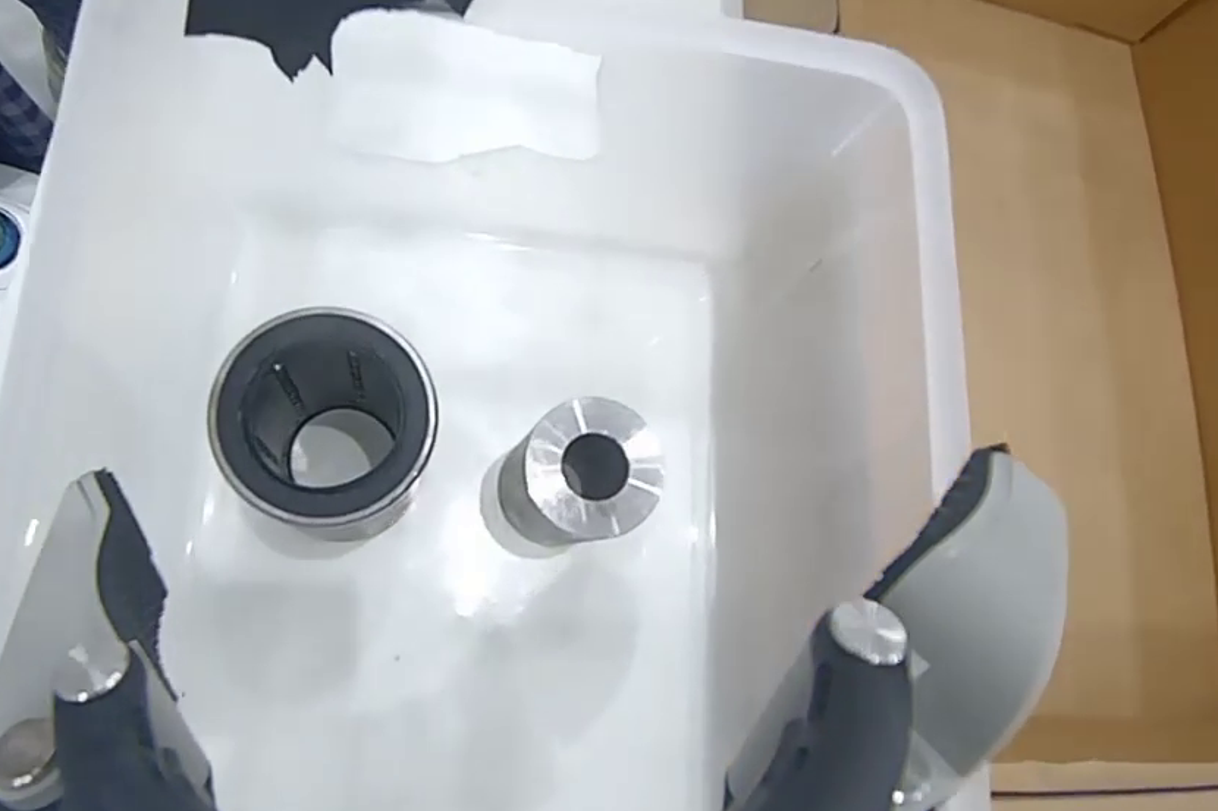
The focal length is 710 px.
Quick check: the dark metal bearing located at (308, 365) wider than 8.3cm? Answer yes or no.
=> No
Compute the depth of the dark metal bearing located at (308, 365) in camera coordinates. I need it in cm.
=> 17.8cm
